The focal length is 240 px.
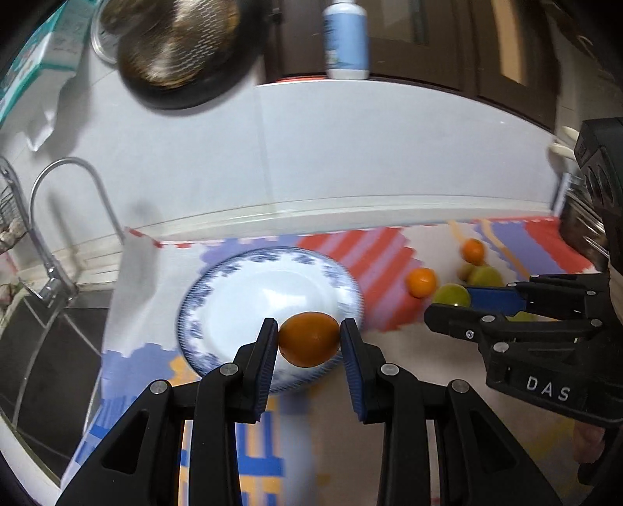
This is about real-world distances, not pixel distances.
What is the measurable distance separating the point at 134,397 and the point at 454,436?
0.276 m

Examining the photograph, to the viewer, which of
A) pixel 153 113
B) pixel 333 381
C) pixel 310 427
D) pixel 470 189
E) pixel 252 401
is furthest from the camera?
pixel 470 189

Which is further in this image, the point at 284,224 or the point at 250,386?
the point at 284,224

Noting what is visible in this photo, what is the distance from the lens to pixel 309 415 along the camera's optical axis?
176 mm

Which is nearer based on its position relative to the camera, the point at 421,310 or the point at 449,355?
the point at 449,355

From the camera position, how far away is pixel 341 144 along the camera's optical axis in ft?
1.016

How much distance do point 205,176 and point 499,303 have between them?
382 mm

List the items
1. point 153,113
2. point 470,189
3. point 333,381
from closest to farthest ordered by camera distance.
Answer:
point 333,381 < point 153,113 < point 470,189

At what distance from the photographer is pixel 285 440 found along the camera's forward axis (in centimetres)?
15.9

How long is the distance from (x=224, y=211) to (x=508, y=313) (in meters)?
0.383

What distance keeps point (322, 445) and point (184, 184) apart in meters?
0.382

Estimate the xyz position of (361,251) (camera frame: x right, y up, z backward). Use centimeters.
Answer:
(7.9, 2.0, -34.8)

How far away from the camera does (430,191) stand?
36.4 cm

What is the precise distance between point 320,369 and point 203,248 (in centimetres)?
26.7

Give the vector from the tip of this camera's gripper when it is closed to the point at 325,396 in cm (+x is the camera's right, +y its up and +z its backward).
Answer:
(1.5, -8.2, -5.9)

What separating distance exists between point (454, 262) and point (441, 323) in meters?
0.232

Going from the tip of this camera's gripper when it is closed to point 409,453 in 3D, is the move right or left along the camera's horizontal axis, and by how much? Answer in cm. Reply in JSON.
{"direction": "right", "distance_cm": 2.5}

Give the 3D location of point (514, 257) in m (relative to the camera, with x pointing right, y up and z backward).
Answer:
(0.369, 0.012, -0.312)

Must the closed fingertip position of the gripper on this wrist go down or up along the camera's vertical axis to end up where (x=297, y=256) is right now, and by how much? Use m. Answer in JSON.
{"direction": "up", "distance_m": 0.046}

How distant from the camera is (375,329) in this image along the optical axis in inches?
9.51

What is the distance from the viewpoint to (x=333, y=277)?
0.297 metres

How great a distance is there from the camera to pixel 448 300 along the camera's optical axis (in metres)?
0.151

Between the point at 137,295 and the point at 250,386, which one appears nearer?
the point at 250,386

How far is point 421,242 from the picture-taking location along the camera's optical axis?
13.94 inches

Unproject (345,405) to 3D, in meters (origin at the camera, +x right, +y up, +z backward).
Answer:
(0.032, -0.123, -0.181)

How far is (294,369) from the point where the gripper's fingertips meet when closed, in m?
0.096

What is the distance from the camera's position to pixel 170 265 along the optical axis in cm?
33.6
